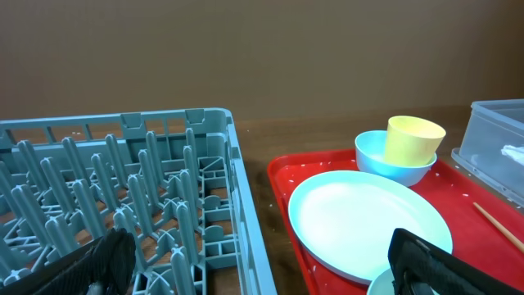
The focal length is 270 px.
With x increasing rightward, is the step dx from the plate @ x=350, y=206 to the image centre positive?
No.
Suppose you trimmed away the left half of the picture. Would most of the yellow cup remain?
Yes.
